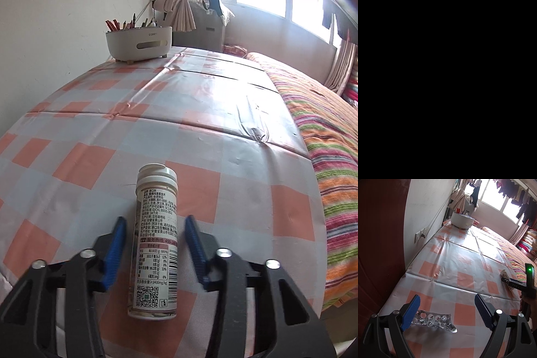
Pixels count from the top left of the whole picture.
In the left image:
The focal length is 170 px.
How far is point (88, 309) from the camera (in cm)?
4.3
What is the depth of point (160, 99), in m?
0.25
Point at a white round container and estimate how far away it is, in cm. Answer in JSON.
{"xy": [138, 43], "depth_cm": 37.5}
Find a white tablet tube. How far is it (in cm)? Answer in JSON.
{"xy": [156, 244], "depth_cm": 9.2}
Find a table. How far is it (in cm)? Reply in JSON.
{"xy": [70, 132], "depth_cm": 21.4}
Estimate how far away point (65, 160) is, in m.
0.18
